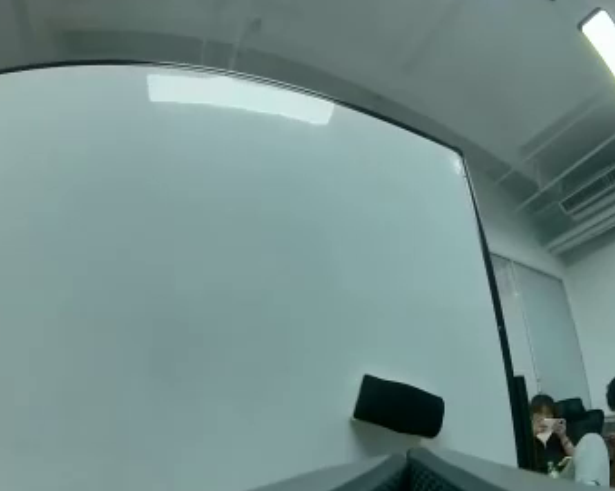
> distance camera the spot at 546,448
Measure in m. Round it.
0.89
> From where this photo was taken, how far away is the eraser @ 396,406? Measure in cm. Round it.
25
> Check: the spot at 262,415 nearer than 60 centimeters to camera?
yes
